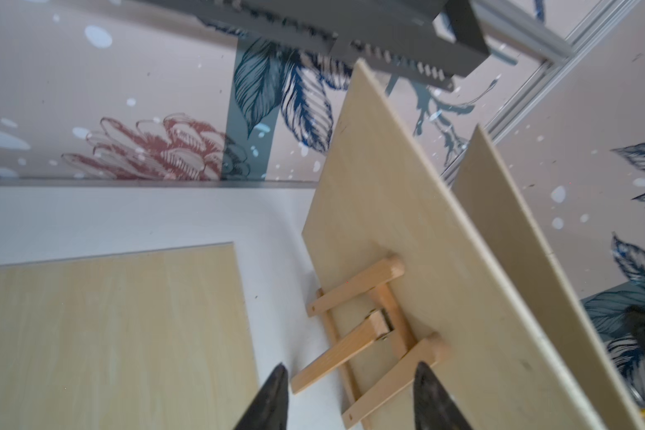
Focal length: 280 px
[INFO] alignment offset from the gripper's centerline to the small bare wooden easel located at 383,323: right: 1.2 in / down: 4.1 in
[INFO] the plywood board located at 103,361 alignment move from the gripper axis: left: 10.9 in / down: 7.5 in
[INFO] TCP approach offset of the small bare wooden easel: 4.7 in
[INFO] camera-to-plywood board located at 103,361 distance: 12.3 in
